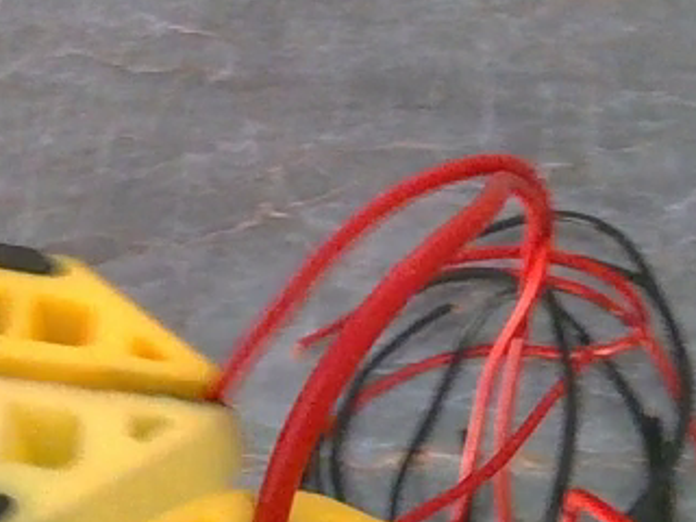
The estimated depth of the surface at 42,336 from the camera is 13.2 centimetres.
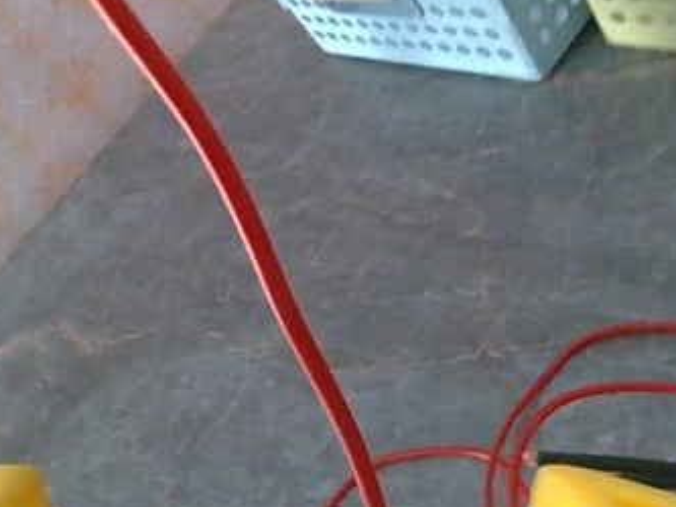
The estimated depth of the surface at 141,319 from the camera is 49.6 centimetres.
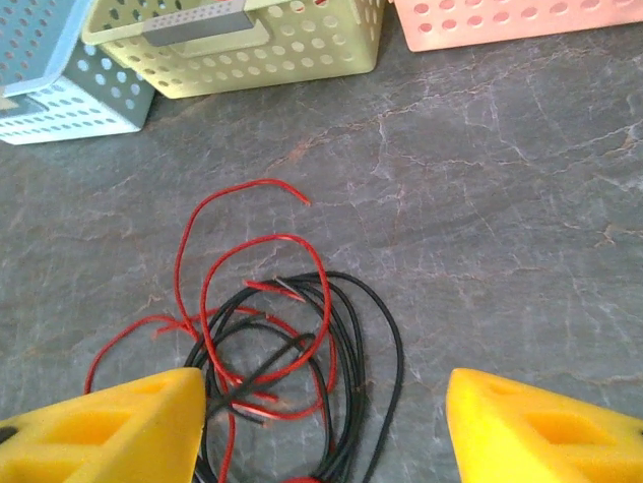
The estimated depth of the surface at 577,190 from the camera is 20.6 centimetres.
